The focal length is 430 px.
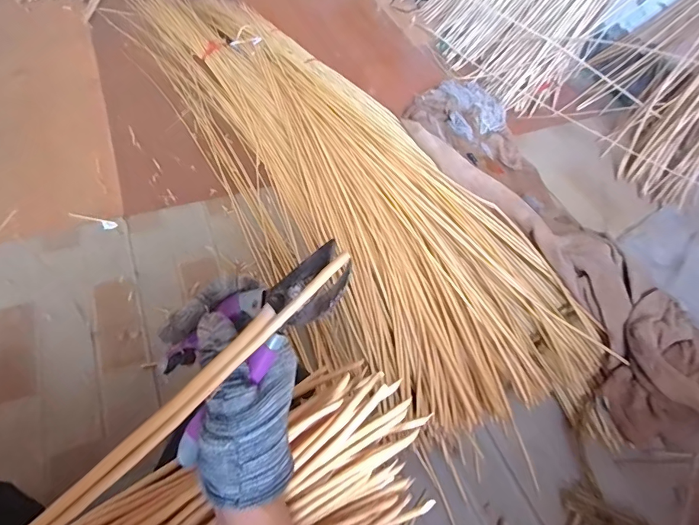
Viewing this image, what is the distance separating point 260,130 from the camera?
3.793 feet

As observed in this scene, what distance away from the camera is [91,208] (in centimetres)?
99.9

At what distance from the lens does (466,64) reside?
1526 millimetres

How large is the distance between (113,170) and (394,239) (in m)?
0.74

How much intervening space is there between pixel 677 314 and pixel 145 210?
1.16 meters

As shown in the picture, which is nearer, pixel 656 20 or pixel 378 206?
pixel 378 206

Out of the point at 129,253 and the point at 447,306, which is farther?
the point at 129,253

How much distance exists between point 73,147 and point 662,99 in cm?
161.1

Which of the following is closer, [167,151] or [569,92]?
[167,151]

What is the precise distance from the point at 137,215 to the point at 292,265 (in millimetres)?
408

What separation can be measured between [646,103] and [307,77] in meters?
0.98

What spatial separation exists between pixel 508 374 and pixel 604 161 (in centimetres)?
86.3

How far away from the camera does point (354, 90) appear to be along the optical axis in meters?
1.27

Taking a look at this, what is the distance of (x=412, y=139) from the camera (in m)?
1.13

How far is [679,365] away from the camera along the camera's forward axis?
2.536ft

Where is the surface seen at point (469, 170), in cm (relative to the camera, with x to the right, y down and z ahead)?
(28.7, -22.4, 105.6)

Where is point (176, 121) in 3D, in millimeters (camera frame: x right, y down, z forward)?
(-496, -406, 1186)

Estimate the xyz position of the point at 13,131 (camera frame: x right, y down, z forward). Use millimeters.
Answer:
(-877, -342, 1050)

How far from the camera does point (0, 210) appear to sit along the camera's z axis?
931mm

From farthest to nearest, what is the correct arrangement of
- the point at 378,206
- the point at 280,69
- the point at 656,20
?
the point at 656,20 > the point at 280,69 > the point at 378,206

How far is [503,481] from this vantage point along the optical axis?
2.702 ft

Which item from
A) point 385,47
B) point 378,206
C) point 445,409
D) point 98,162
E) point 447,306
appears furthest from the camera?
point 385,47

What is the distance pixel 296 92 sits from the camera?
3.734 ft
